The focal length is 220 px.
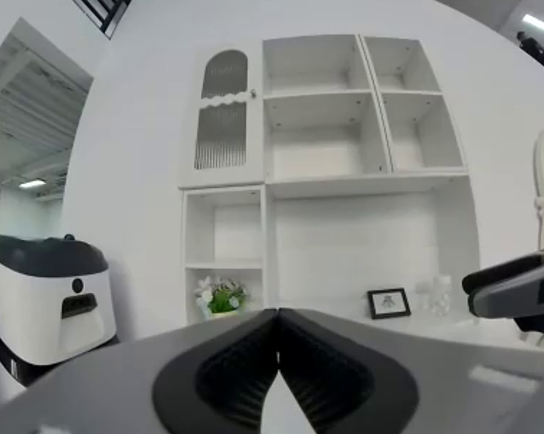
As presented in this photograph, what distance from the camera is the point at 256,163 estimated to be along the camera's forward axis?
0.655m

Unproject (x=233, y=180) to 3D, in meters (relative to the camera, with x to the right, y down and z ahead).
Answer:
(-0.119, -0.114, 0.661)

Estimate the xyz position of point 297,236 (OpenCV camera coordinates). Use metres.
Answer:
(0.101, 0.079, 0.872)

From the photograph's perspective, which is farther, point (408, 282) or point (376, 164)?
point (408, 282)

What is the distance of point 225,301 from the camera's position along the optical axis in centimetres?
65.0

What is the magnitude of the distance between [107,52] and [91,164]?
1.110 metres

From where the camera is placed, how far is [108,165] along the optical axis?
3.543 feet

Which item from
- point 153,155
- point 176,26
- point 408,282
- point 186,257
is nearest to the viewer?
point 186,257

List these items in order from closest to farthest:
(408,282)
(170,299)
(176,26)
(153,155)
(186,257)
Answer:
(186,257)
(408,282)
(170,299)
(153,155)
(176,26)

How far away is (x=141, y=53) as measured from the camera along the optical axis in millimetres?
1187

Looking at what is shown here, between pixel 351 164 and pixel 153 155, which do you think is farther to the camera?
pixel 153 155

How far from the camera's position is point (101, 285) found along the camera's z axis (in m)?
0.742

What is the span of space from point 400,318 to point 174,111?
1.419 metres

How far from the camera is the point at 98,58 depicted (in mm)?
1251

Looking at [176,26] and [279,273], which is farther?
[176,26]

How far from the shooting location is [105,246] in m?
1.018

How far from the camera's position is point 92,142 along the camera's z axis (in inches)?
44.67

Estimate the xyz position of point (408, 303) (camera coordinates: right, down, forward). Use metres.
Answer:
(0.516, 0.340, 0.721)

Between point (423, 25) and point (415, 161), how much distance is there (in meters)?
1.056

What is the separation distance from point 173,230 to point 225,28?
128.5 centimetres

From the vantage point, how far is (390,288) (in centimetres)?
78.5

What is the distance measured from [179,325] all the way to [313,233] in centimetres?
73.1

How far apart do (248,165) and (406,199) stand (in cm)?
66.6
